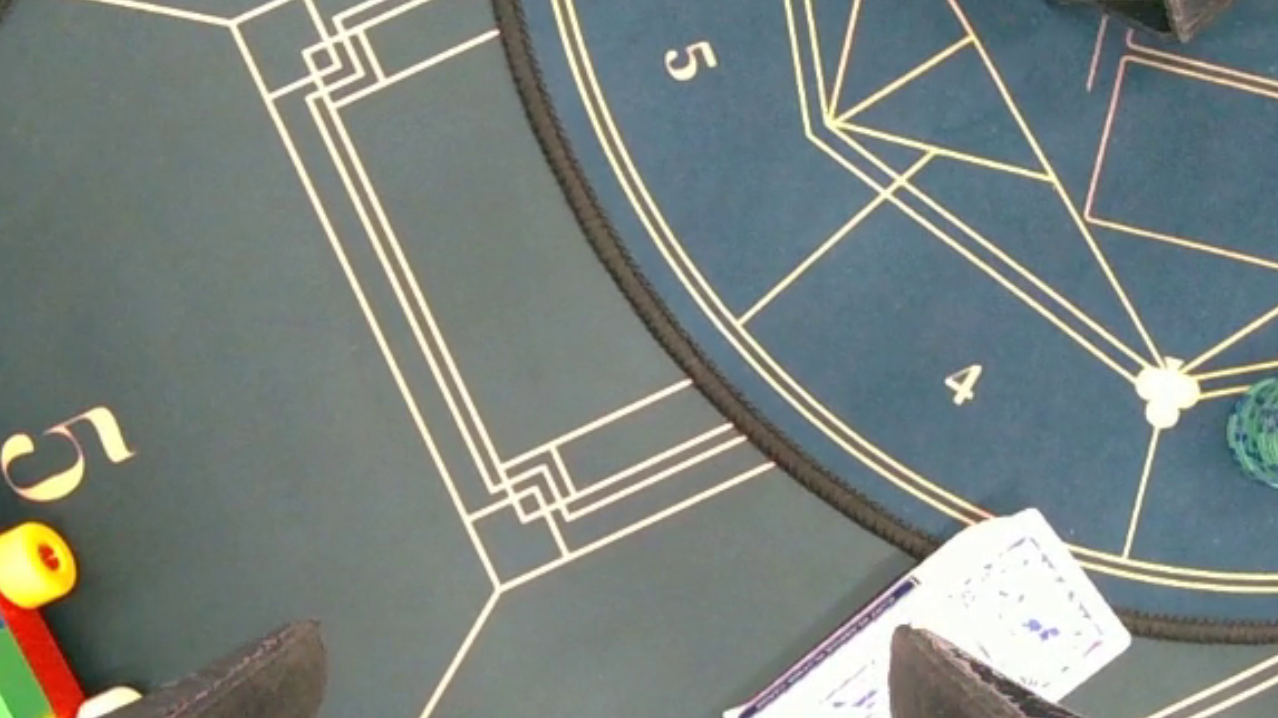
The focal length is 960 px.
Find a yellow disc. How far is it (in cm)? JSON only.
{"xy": [27, 554], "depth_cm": 31.8}
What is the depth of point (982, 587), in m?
0.333
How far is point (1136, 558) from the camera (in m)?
0.354
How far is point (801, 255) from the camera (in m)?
0.340
